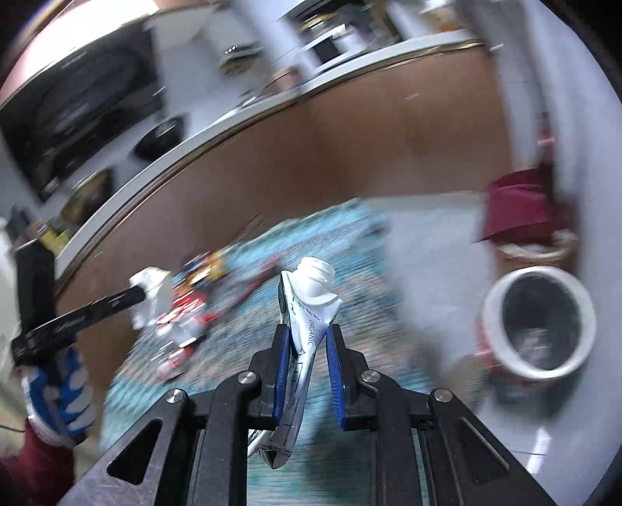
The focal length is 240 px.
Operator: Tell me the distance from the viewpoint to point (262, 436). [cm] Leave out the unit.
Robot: 8.3
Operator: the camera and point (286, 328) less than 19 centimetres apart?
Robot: yes
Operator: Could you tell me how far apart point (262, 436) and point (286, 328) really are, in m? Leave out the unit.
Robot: 0.051
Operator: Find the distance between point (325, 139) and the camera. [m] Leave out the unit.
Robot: 1.119
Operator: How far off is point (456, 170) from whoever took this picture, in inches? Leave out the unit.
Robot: 33.1
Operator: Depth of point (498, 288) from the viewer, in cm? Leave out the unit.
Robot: 36.5
